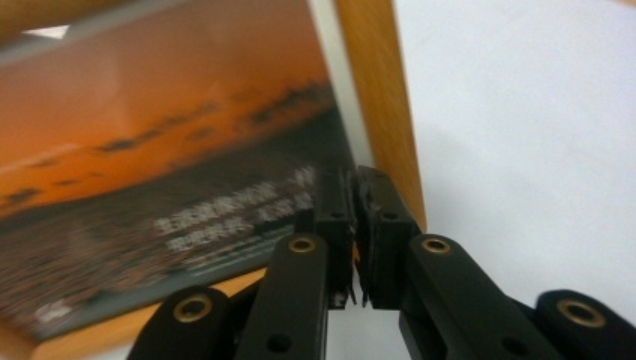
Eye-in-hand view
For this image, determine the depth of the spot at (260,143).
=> 106 mm
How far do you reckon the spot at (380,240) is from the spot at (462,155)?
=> 136 mm
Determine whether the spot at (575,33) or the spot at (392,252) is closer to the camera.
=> the spot at (392,252)
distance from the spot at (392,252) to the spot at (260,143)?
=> 55 mm
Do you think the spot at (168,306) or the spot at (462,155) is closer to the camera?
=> the spot at (168,306)
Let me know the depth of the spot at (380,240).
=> 75 mm
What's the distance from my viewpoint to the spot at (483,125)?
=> 197 mm
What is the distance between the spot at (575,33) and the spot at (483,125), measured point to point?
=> 119 mm
